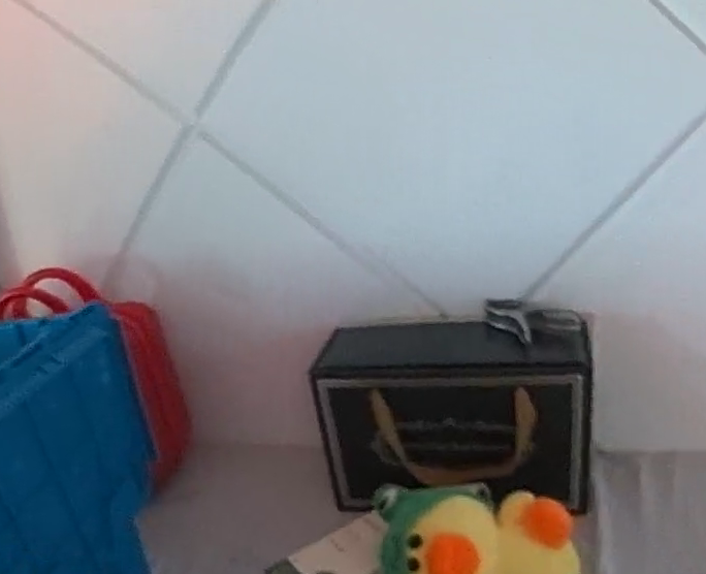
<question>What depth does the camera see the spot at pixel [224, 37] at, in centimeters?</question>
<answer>It's 64.1 centimeters away.</answer>
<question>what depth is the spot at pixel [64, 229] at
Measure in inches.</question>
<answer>It's roughly 30.9 inches from the lens.</answer>
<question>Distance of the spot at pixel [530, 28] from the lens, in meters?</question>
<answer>Maybe 0.555 meters.</answer>
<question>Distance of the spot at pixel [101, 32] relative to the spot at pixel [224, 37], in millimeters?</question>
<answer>They're about 167 millimeters apart.</answer>
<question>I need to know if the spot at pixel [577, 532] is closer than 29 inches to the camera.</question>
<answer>yes</answer>
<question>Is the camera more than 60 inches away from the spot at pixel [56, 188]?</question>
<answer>no</answer>
